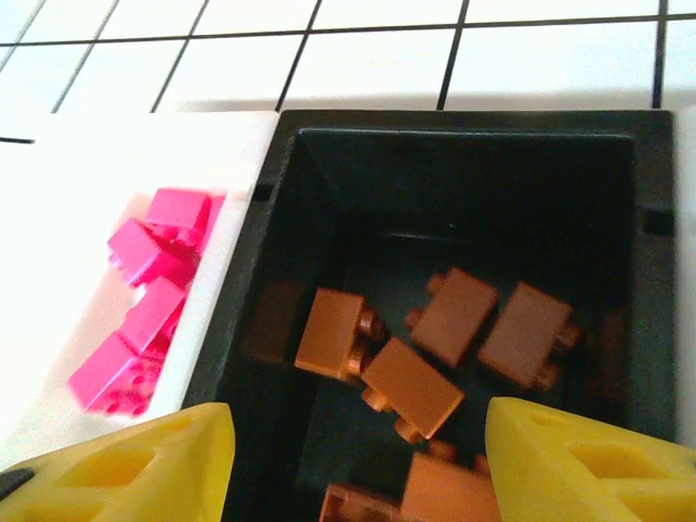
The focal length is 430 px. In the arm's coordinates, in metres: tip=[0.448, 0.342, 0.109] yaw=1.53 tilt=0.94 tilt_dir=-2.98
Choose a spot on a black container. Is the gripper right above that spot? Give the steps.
Black container: pixel (371, 201)
Spot straight below the gripper: (407, 441)
Gap right in the picture ~ -0.006 m
Gap up in the picture ~ 0.093 m
Picture right, in the arm's axes = (cos(yaw), sin(yaw)) = (cos(1.53), sin(1.53)) = (0.041, 0.999)
Picture up, in the arm's axes = (-sin(yaw), cos(yaw)) = (-0.999, 0.041)
Move = gap right * picture right + gap up * picture up = -0.006 * (0.041, 0.999) + 0.093 * (-0.999, 0.041) = (-0.093, -0.002) m
New position = tip + move = (0.448, 0.342) + (-0.093, -0.002) = (0.355, 0.340) m
Length of the move = sqrt((-0.093)**2 + (-0.002)**2) = 0.093 m
Lined up (within 0.02 m)? 0.093 >= 0.02, so no
